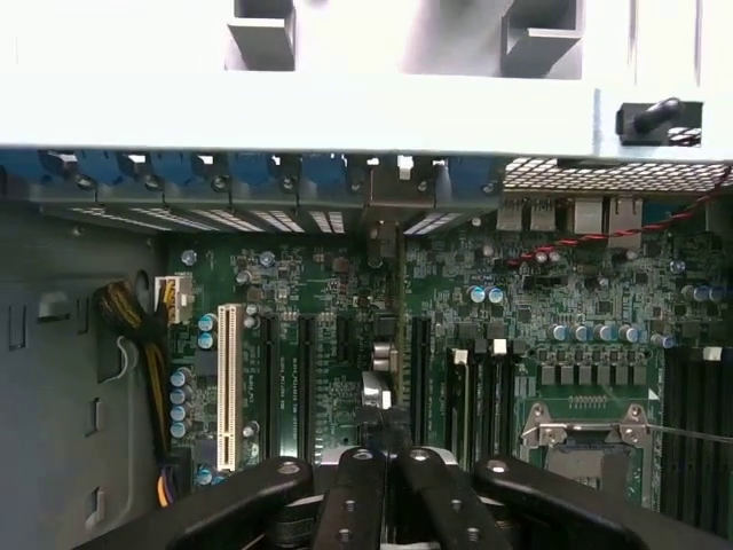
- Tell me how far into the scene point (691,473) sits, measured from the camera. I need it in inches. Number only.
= 10.0
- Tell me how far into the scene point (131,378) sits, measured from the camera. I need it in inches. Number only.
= 8.6
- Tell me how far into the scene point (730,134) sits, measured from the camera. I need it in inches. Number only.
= 3.9
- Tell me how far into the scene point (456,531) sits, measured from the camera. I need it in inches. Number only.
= 2.9
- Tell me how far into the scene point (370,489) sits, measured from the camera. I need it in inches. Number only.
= 3.6
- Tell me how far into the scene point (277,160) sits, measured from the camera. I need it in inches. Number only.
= 5.2
